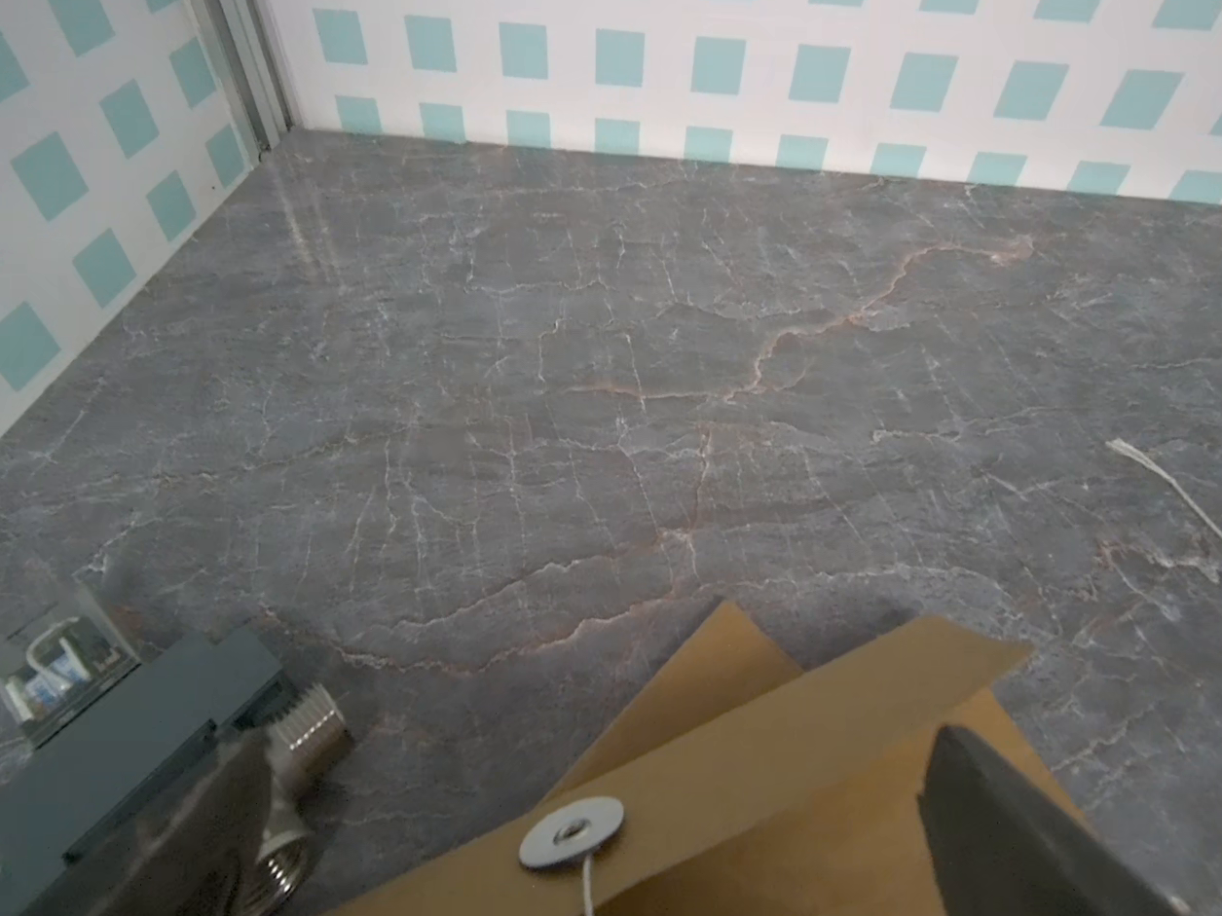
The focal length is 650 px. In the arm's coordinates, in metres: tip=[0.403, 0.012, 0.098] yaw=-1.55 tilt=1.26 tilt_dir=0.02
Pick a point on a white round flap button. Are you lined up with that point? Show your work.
White round flap button: at (578, 824)
Where the gripper would land if it went straight down: (598, 865)
Error right in the picture: about -0.005 m
Error up in the picture: about 0.010 m
Picture right, in the arm's axes = (cos(yaw), sin(yaw)) = (cos(-1.55), sin(-1.55)) = (0.021, -1.000)
Picture up, in the arm's axes = (-sin(yaw), cos(yaw)) = (1.000, 0.021)
Move = error right * picture right + error up * picture up = -0.005 * (0.021, -1.000) + 0.010 * (1.000, 0.021) = (0.010, 0.005) m
Goal = tip + move = (0.403, 0.012) + (0.010, 0.005) = (0.413, 0.017) m
Length of the move = sqrt(0.010^2 + 0.005^2) = 0.011 m
Lined up (within 0.02 m)? 0.011 < 0.02, so yes
